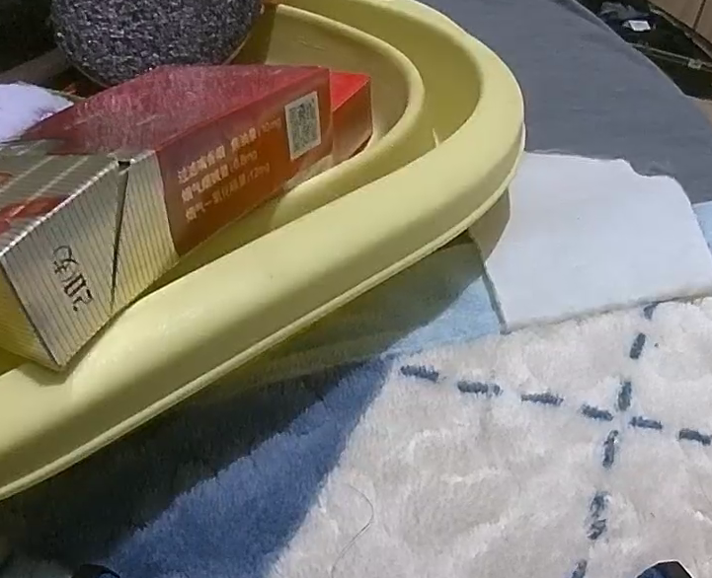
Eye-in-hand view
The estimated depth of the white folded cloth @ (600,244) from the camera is 15.8 cm.
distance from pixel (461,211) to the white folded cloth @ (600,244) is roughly 5.2 cm
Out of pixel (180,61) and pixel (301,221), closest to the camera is pixel (301,221).
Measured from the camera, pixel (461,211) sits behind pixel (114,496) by 2.1 cm.
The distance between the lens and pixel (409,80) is 18.5 cm.
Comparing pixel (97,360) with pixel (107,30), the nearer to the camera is pixel (97,360).
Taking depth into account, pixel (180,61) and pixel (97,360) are 11.6 cm apart.
